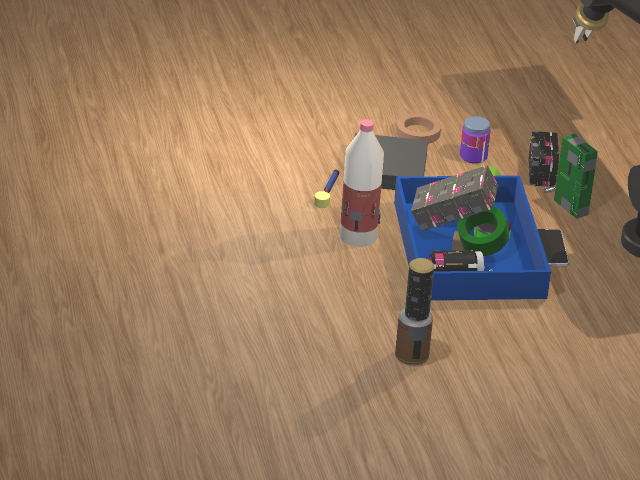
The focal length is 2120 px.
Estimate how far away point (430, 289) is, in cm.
448.6
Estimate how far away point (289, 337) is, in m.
4.636
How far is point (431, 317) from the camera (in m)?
4.540
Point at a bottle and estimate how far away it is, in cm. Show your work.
Pixel: (362, 188)
Edge pixels: (343, 181), (380, 184)
Span in pixels = √((380 - 343)² + (184 - 181)²) = 37 px
Physical span ≈ 8.5 cm
Depth = focal length · physical span / span in pixels = 2120 · 8.5 / 37 = 487.0 cm
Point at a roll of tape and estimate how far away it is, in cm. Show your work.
Pixel: (488, 241)
Edge pixels: (461, 242), (506, 225)
Span in pixels = √((506 - 461)² + (242 - 225)²) = 48 px
Physical span ≈ 11.0 cm
Depth = focal length · physical span / span in pixels = 2120 · 11.0 / 48 = 485.8 cm
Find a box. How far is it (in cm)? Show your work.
Pixel: (454, 198)
Edge pixels: (412, 212), (497, 184)
Span in pixels = √((497 - 412)² + (212 - 184)²) = 89 px
Physical span ≈ 20.6 cm
Depth = focal length · physical span / span in pixels = 2120 · 20.6 / 89 = 490.7 cm
